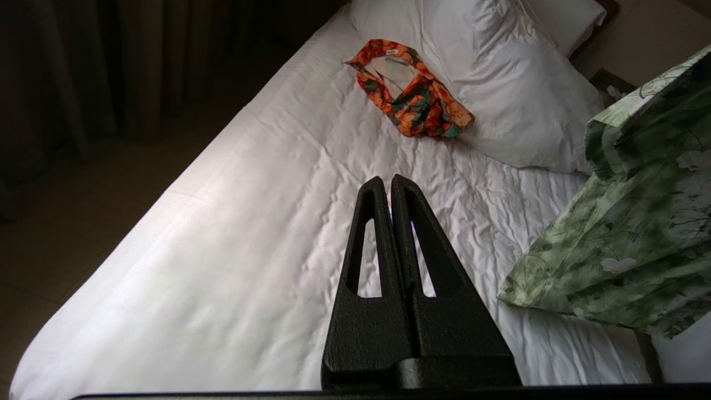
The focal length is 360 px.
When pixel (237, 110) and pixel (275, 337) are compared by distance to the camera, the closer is pixel (275, 337).
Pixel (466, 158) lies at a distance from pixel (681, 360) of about 1.078 meters.
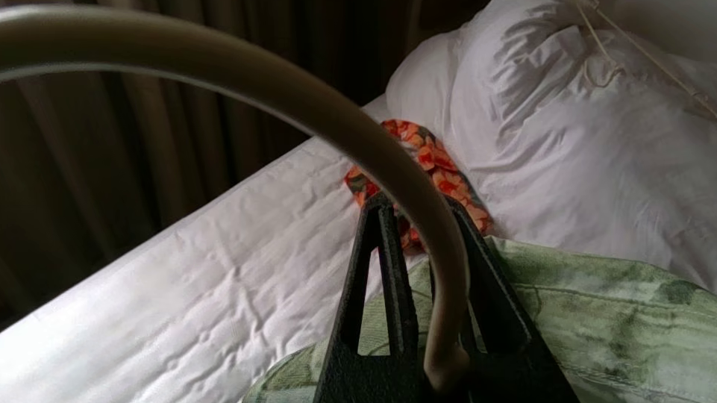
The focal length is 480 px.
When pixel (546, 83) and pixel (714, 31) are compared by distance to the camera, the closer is pixel (546, 83).
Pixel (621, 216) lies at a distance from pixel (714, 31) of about 0.653 meters.
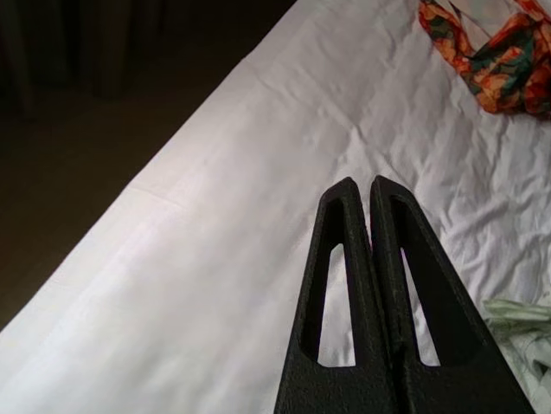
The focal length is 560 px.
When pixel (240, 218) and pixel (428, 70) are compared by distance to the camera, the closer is pixel (240, 218).
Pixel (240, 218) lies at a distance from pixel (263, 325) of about 0.153 meters.
